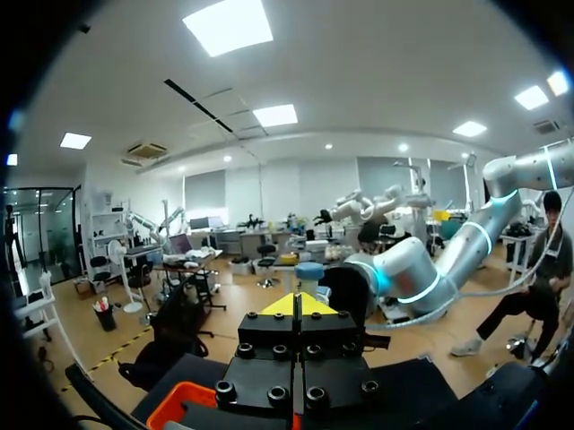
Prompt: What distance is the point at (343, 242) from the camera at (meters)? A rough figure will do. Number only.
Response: 2.2

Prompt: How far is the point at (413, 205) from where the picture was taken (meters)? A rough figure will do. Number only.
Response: 1.5

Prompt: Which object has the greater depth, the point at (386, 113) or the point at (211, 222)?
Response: point at (211, 222)

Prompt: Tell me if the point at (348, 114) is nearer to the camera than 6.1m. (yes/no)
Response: yes

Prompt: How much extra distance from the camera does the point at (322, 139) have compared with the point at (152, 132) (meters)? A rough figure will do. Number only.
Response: 1.3

